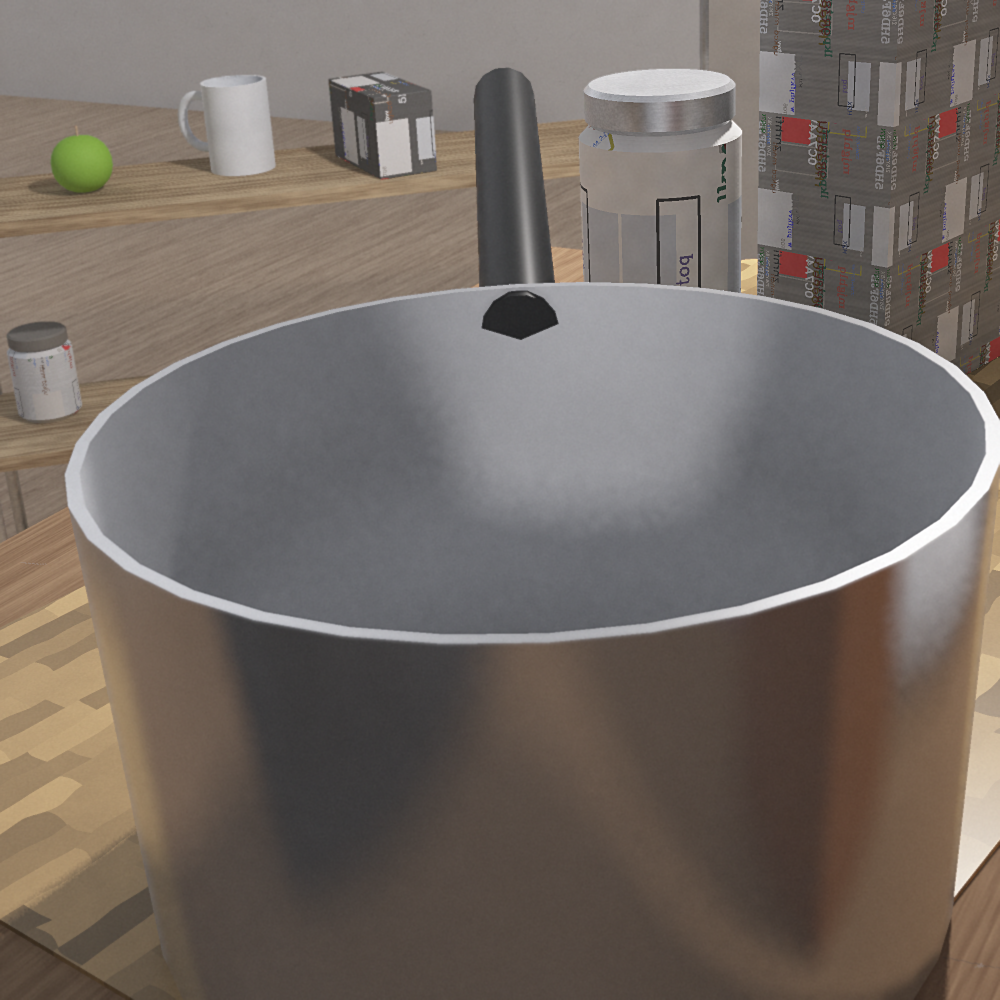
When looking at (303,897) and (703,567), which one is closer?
(303,897)

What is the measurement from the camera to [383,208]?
11.483ft

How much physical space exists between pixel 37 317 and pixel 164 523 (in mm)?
2649

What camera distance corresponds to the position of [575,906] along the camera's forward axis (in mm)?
294

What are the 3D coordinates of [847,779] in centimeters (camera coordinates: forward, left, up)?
(30.3, -6.4, -5.2)

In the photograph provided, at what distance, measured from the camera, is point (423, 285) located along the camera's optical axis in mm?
2974

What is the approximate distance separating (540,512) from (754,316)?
8.8cm

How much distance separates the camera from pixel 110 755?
45.7 centimetres

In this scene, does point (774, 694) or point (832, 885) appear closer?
point (774, 694)

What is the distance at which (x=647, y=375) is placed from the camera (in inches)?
17.80

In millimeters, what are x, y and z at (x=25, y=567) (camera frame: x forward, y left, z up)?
(573, 166, -24)

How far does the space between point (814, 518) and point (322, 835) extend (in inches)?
7.44

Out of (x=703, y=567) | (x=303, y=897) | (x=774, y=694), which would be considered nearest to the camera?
(x=774, y=694)

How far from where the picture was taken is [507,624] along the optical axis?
488 millimetres

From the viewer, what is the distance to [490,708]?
276 millimetres

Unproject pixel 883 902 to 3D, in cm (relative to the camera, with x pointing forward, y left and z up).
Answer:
(32.5, -7.6, -8.0)

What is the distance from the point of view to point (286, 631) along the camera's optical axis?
280 millimetres

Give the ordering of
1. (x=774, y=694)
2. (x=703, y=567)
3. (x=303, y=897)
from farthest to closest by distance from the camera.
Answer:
(x=703, y=567) → (x=303, y=897) → (x=774, y=694)

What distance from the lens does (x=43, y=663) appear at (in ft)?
1.662

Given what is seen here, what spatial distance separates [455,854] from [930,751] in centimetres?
9.8

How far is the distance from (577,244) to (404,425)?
9.036 feet

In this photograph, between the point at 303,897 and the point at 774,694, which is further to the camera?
the point at 303,897

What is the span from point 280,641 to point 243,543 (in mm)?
157
